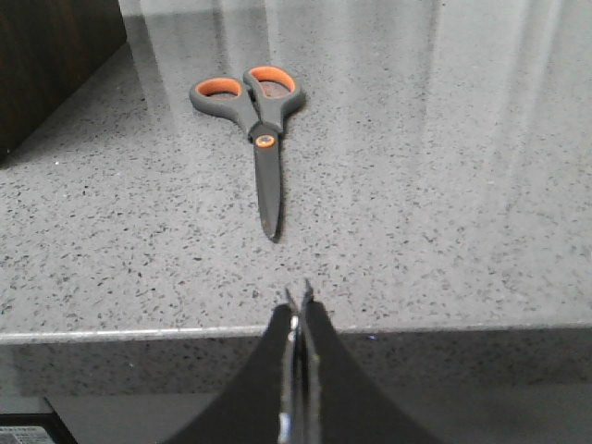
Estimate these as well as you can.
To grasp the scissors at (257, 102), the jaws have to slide left.
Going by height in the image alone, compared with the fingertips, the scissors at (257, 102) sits higher.
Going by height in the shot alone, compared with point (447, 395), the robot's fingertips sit higher.
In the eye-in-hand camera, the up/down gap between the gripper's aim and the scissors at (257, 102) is 1.3 in up.
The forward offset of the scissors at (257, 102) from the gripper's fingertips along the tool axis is 8.6 in.
